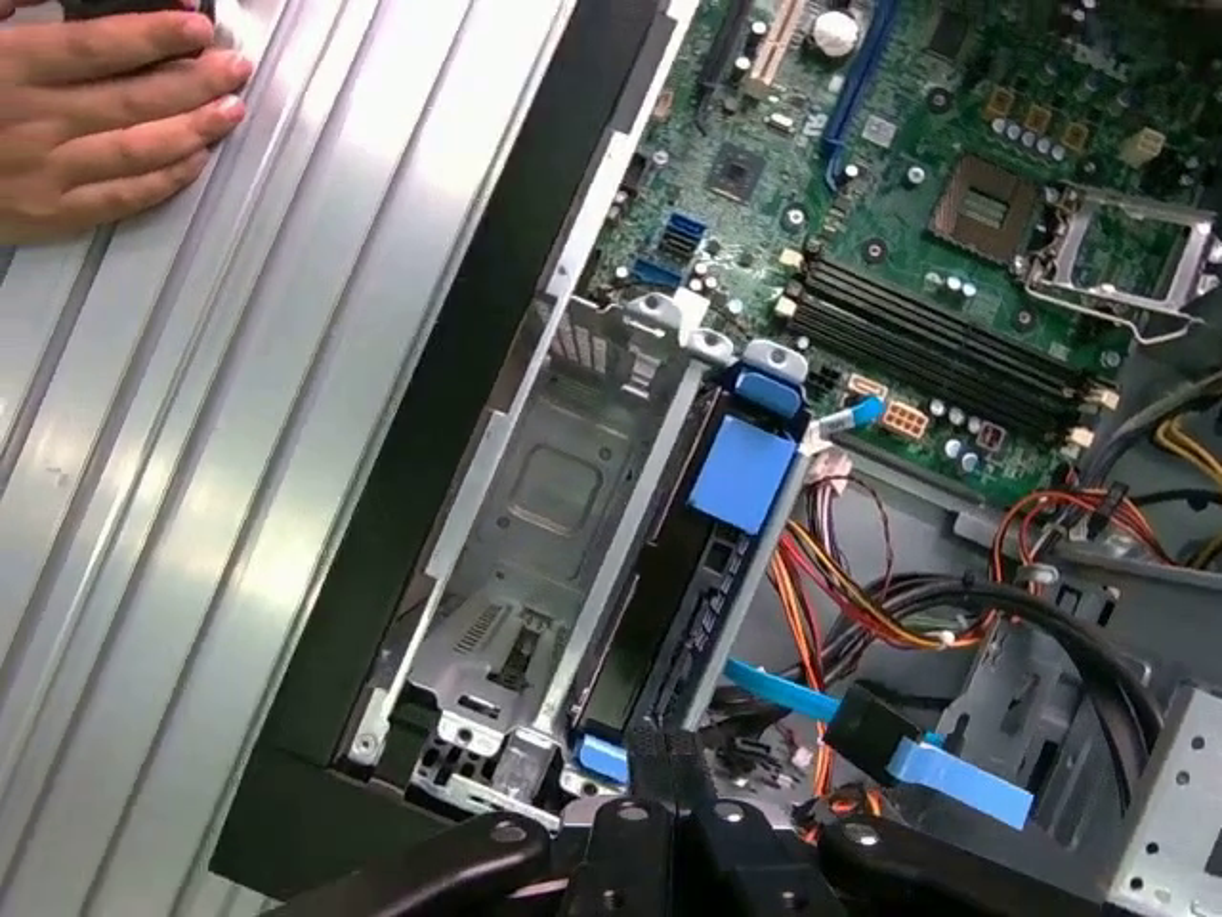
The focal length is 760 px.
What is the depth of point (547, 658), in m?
0.280
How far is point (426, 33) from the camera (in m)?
0.355
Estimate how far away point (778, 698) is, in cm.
24.4
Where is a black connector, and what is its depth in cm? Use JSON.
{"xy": [867, 730], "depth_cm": 15.3}
